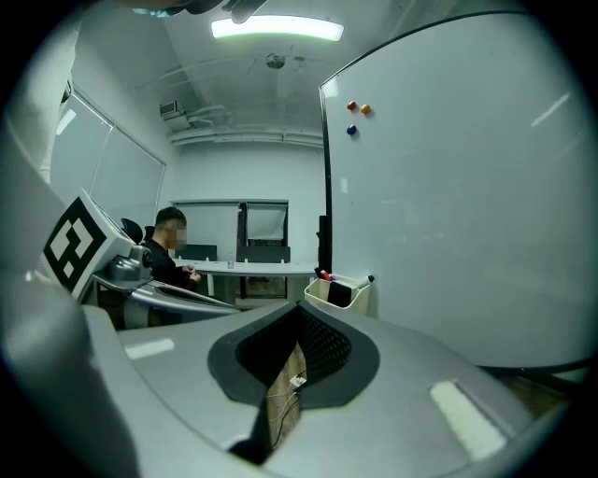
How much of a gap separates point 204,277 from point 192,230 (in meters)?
1.012

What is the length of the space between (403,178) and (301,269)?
1.630 m

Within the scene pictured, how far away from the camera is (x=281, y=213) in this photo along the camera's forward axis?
2448 millimetres

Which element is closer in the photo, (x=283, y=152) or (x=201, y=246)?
(x=201, y=246)

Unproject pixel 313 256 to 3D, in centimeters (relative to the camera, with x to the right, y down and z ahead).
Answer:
(22.9, 33.9, 229.7)

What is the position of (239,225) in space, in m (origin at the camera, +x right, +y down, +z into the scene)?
(-1.019, -0.175, 2.296)

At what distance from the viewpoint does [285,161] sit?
7.396 ft

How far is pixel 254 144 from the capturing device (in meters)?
2.180

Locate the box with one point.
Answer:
(328, 296)

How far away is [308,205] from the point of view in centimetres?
231.3

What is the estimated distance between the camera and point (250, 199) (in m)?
2.190

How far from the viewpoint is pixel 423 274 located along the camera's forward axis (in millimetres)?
202

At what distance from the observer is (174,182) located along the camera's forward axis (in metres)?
1.987

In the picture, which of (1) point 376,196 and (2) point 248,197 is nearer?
(1) point 376,196

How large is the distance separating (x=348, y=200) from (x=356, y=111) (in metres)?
0.270

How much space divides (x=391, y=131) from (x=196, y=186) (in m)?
2.754

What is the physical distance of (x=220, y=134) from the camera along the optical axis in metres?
1.826
